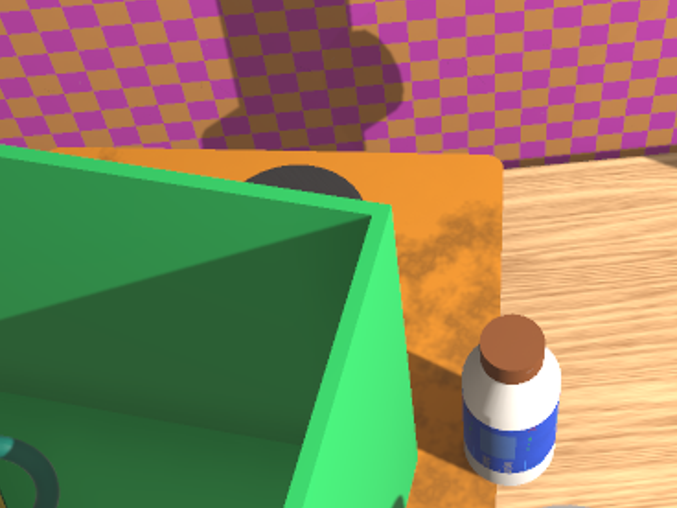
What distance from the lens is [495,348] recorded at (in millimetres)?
572

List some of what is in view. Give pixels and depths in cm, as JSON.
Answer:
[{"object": "bottle", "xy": [510, 402], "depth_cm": 58.2}]

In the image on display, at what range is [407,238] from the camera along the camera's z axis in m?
0.74

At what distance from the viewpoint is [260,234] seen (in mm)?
509

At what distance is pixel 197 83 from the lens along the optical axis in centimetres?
112.0

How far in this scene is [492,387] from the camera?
22.90 inches

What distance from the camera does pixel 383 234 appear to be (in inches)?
18.67
